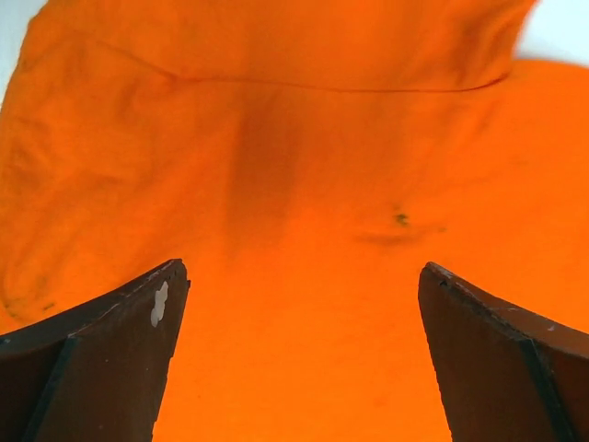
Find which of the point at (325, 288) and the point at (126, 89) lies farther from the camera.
When the point at (325, 288) and the point at (126, 89) are compared by camera distance, the farther is the point at (325, 288).

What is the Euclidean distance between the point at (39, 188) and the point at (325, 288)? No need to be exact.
Going straight from the point at (39, 188) to the point at (325, 288) covers 15 centimetres.

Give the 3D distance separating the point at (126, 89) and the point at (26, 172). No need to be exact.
The point at (26, 172) lies at a distance from the point at (126, 89) of about 6 centimetres.

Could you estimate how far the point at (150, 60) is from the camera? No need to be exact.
From the lens, the point at (150, 60) is about 17 centimetres away.

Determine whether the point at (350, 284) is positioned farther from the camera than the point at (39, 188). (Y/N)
Y.

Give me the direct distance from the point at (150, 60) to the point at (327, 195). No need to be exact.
The distance separating the point at (150, 60) and the point at (327, 195) is roughly 10 centimetres.

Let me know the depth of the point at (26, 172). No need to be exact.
Measured from the camera, the point at (26, 172) is 18 centimetres away.

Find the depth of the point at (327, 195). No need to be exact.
As far as I can tell, the point at (327, 195) is 21 centimetres from the camera.

